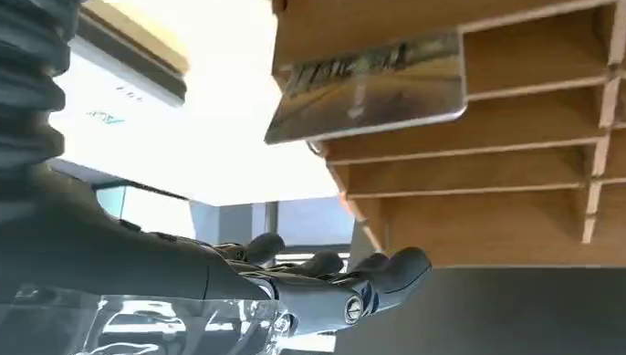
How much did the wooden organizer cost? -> Can't tell from the photo.
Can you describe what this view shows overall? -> A dark robotic hand with several fingers reaches in from the left side of the view. Near it are a glossy card with a picture on it and a brown wooden organizer divided into compartments. A bright white surface fills much of the upper left, and a plain grey area lies at the lower right.
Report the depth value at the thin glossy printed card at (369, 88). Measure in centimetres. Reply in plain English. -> That's 11.0 cm.
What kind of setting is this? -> It looks like an indoor space with a bright white surface and a grey area beside it.
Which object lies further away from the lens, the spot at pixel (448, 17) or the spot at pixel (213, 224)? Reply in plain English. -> The more distant is the spot at pixel (213, 224).
